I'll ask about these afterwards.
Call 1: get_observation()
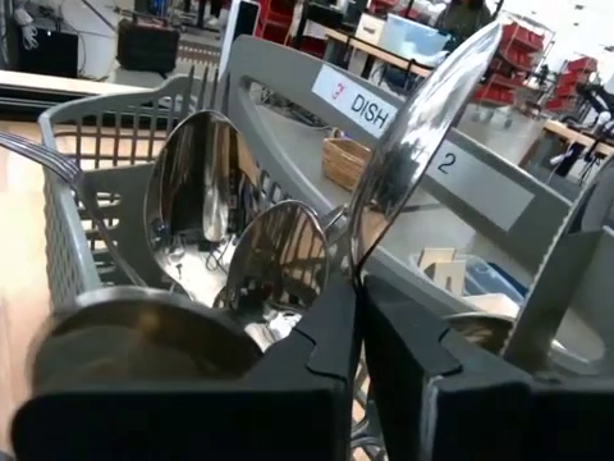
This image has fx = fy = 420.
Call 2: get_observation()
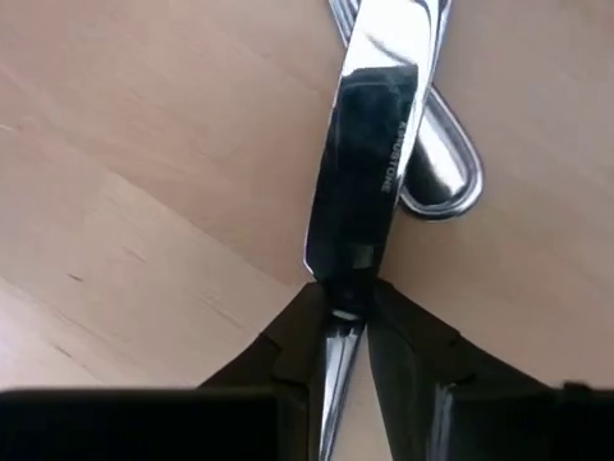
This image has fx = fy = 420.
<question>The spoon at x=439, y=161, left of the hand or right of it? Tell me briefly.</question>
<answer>Should be right.</answer>
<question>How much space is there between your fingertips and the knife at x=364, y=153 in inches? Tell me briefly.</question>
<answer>Looks like 1.5 inches.</answer>
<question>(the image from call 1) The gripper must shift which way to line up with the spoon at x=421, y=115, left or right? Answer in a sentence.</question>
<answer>I'd say right.</answer>
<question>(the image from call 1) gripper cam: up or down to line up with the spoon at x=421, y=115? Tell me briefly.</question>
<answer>Up, in the image.</answer>
